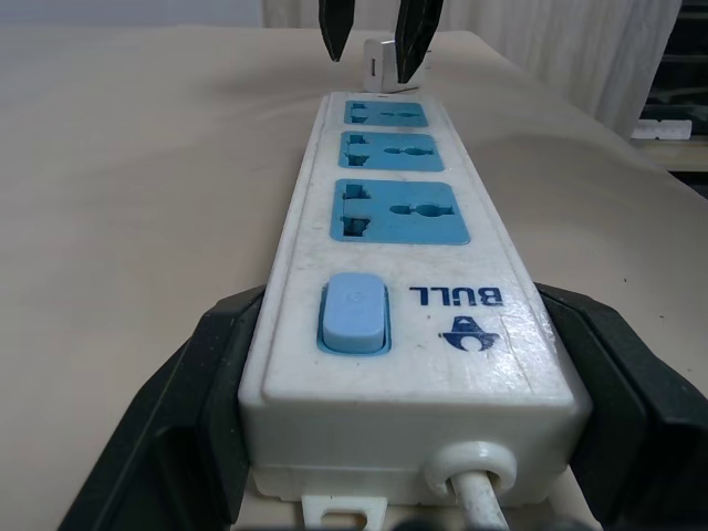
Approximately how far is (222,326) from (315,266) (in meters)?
0.025

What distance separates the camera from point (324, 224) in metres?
0.108

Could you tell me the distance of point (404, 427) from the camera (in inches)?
2.76

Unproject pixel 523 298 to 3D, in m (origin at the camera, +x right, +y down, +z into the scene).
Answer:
(0.033, 0.006, 0.085)

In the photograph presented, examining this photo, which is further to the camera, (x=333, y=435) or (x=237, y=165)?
(x=237, y=165)

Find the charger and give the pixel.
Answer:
(382, 63)

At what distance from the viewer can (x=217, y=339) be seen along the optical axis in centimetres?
7.3

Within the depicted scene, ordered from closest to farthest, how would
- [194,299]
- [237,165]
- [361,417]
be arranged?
[361,417] < [194,299] < [237,165]

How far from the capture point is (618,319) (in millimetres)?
73

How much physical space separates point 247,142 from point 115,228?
9.9 cm

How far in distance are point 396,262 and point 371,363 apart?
28mm

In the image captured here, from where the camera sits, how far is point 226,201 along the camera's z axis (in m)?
0.192

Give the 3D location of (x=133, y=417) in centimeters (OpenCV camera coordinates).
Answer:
(-3.1, 2.1, 6.1)

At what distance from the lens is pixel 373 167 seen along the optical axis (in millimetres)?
137

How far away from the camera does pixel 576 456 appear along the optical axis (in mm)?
72

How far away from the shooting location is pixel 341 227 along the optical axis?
0.107 meters

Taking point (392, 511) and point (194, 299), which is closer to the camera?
point (392, 511)

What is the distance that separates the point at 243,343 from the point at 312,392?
0.054ft
